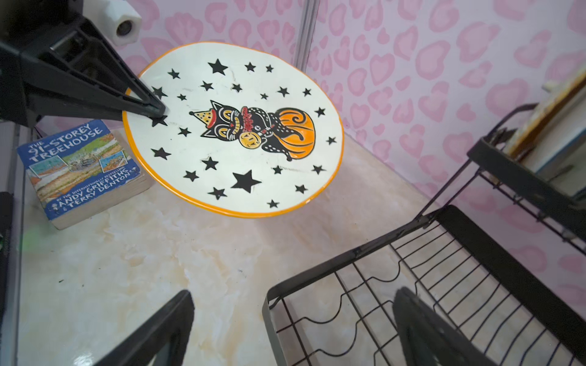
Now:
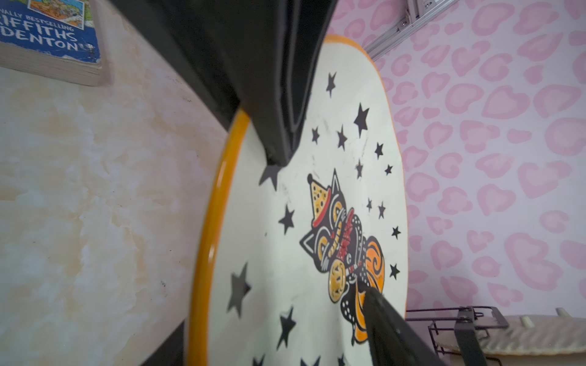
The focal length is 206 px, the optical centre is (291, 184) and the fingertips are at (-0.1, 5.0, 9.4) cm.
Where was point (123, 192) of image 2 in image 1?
[191, 231]
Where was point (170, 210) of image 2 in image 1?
[223, 227]
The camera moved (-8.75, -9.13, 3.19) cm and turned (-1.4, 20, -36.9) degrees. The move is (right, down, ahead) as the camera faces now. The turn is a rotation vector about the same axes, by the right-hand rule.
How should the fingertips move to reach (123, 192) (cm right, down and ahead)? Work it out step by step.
Match in image 1: (191, 231)
Lens distortion: small
With the camera's turn undone = (191, 231) rotated by (1.4, -20, 36.9) degrees = (73, 122)
Disparity in y = 122 - 192 = -70 px
Pixels from centre = 122 - 184 = -62 px
Depth = (focal length · move down - pixels from centre · move ahead) / disparity = (206 · (-9.13) - (-62) · 3.19) / (-70) = (-1880.78 - (-197.78)) / (-70) = -1683 / (-70) = 24.0 cm
Right of the camera = (x - centre x) · depth / focal length = (123 - 291) · 24.0 / 206 = -19.6 cm
Down from the camera = (y - centre y) · depth / focal length = (192 - 184) · 24.0 / 206 = 0.9 cm
Offset = (right, down, depth) - fingertips = (-19.6, 0.9, 24.0) - (-0.1, 5.0, 9.4) = (-19.5, -4.1, 14.6) cm
Would the fingertips close on that exact spot? no
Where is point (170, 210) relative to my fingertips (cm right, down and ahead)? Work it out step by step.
Match in image 1: (223, 227)
Lens distortion: small
With the camera's turn undone = (223, 227) rotated by (1.4, -20, 36.9) degrees = (119, 145)
Disparity in y = 145 - 210 = -65 px
Pixels from centre = 145 - 184 = -39 px
Depth = (focal length · move down - pixels from centre · move ahead) / disparity = (206 · (-9.13) - (-39) · 3.19) / (-65) = (-1880.78 - (-124.41)) / (-65) = -1756.37 / (-65) = 27.0 cm
Right of the camera = (x - centre x) · depth / focal length = (170 - 291) · 27.0 / 206 = -15.9 cm
Down from the camera = (y - centre y) · depth / focal length = (210 - 184) · 27.0 / 206 = 3.4 cm
Offset = (right, down, depth) - fingertips = (-15.9, 3.4, 27.0) - (-0.1, 5.0, 9.4) = (-15.8, -1.6, 17.6) cm
Would the fingertips close on that exact spot? no
